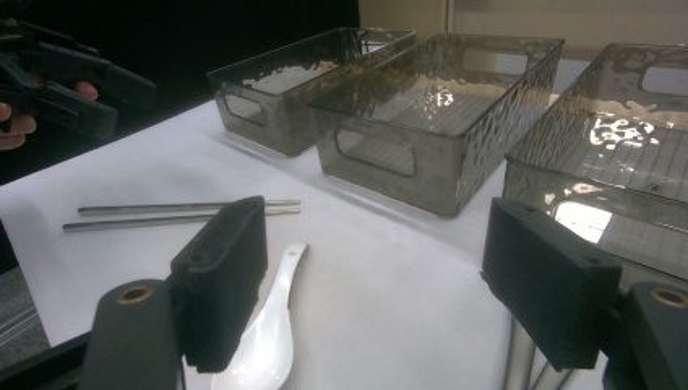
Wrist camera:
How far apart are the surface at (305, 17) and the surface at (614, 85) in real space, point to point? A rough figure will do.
35 inches.

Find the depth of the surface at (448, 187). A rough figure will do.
11 inches.

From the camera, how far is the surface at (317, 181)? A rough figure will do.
14 inches.

